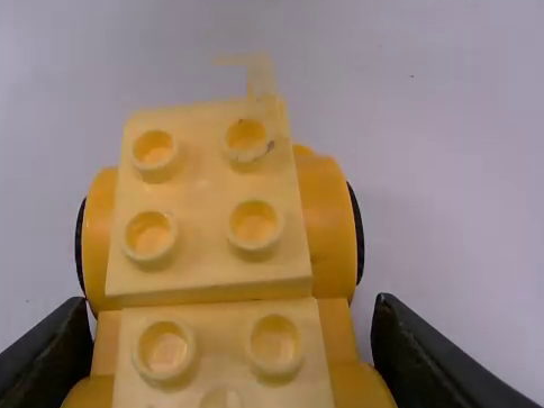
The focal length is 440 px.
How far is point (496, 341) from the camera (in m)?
0.104
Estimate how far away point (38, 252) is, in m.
0.120
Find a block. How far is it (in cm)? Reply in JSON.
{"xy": [237, 363], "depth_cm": 6.4}
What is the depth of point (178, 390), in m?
0.063
